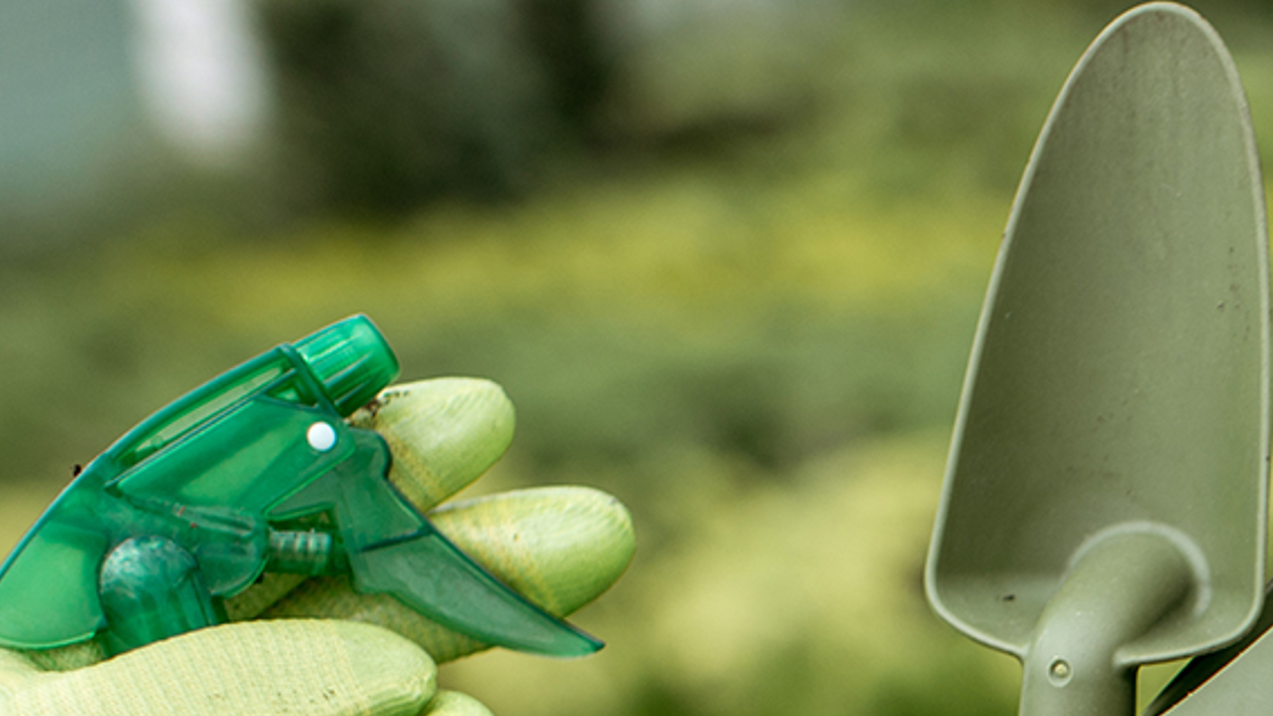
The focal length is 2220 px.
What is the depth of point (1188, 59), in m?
0.38
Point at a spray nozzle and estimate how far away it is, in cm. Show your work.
Location: (245, 515)
Edges: (5, 560), (589, 636)
Apparent span = √((589 − 5)² + (636 − 560)²) = 589 px
Actual span ≈ 10.0 cm
Depth = focal length × actual span ÷ apparent span = 2220 × 10.0 ÷ 589 = 37.7 cm
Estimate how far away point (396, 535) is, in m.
0.39
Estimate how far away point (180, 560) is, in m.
0.37
